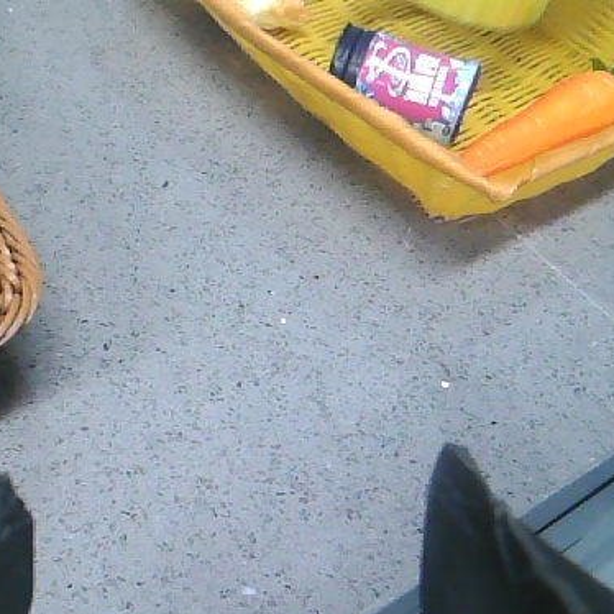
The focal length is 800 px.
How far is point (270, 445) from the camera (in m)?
0.338
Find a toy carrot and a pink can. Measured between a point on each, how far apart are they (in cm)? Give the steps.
Toy carrot: pixel (560, 120), depth ~ 44.7 cm
Pink can: pixel (404, 79), depth ~ 43.9 cm
Gap in the image plane ~ 8.9 cm
Depth gap = 44.7 - 43.9 = 0.8 cm
Distance = sqrt(gap in the image plane**2 + depth gap**2) = sqrt(8.9**2 + 0.8**2) = 8.9 cm
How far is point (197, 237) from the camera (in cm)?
41.1
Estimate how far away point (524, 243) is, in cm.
43.9
